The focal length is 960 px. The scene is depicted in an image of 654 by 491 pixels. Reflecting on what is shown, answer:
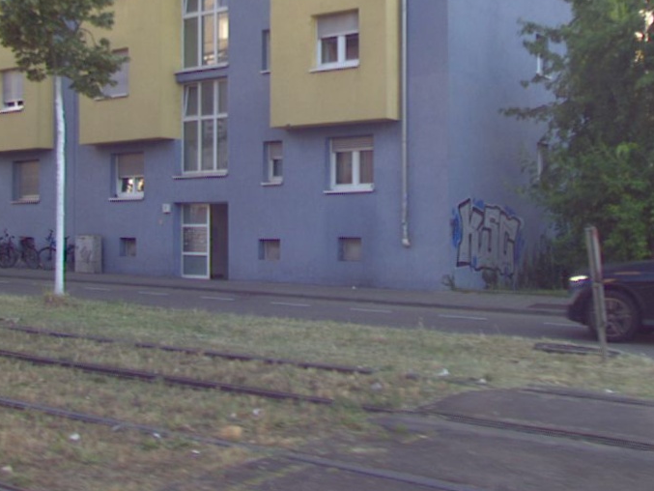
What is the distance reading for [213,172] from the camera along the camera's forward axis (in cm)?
2552

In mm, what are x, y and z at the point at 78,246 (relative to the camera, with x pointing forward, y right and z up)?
(27640, -7150, -25)

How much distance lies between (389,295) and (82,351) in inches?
443

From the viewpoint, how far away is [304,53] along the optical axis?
22.6 metres

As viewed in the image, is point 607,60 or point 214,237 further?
point 214,237

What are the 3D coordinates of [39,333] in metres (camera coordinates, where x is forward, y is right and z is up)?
(11.76, -3.52, -1.04)

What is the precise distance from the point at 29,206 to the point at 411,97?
14073 mm

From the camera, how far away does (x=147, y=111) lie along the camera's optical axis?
25.8 metres

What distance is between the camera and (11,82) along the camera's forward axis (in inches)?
1171

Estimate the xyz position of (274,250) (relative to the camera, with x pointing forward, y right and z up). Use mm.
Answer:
(24376, -1333, -111)

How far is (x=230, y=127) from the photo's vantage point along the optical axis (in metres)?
28.3

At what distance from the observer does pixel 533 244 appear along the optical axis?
2461 centimetres

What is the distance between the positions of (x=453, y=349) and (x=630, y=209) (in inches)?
382

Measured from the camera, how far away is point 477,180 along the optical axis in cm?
2208

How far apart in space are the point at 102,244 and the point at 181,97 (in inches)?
193

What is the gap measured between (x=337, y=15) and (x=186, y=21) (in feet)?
19.6

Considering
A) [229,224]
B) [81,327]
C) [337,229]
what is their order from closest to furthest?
[81,327], [337,229], [229,224]

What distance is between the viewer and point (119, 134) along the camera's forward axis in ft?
86.9

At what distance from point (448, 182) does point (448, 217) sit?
0.75 m

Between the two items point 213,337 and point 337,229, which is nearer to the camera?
point 213,337

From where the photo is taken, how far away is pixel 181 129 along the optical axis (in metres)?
26.2

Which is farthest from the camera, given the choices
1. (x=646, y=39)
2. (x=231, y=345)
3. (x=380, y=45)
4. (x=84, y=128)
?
(x=84, y=128)

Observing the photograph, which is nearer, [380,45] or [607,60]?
[607,60]
